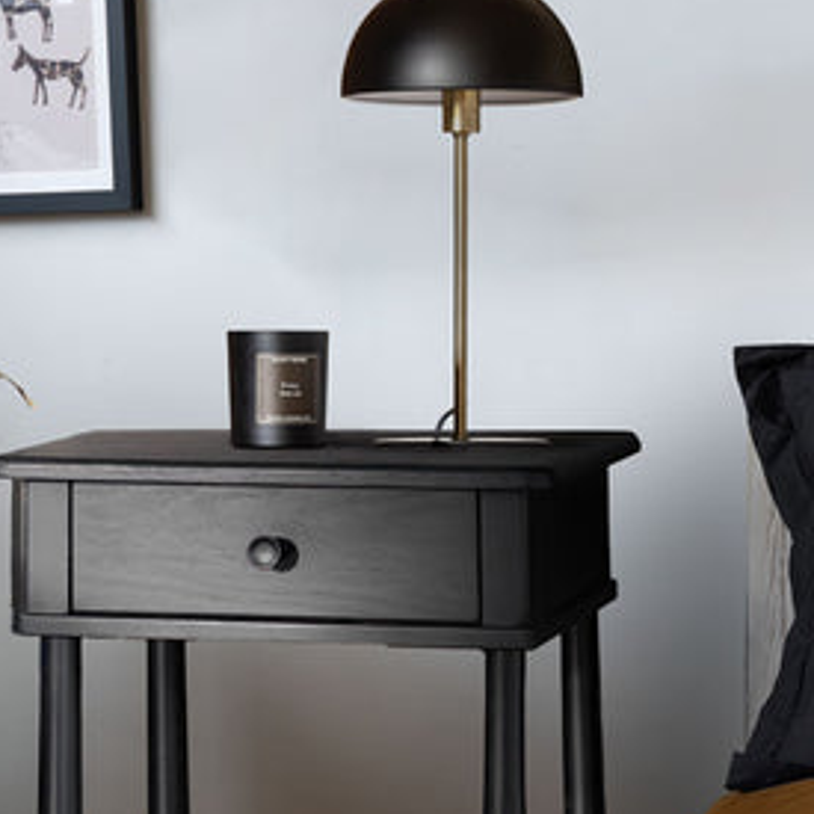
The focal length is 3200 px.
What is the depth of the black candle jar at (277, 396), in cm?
250.6
